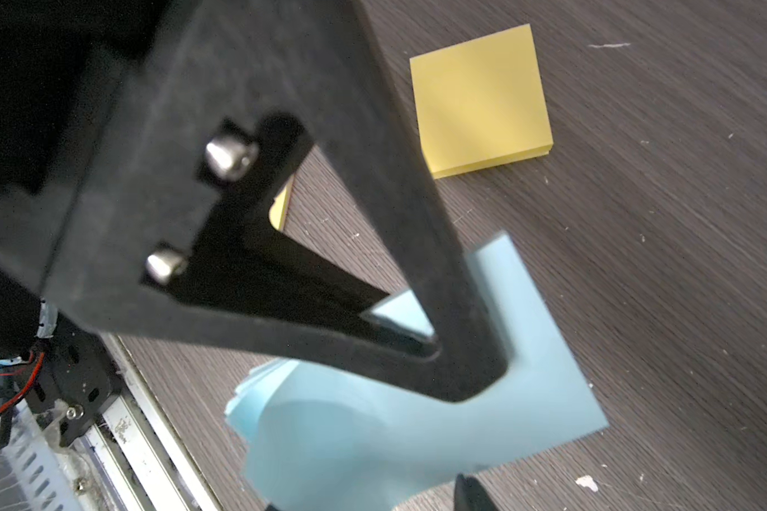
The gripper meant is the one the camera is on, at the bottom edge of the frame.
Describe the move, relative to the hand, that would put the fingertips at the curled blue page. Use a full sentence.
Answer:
The gripper-frame move from the fingertips to the curled blue page is 0.8 cm to the left, 1.5 cm up and 0.2 cm forward.
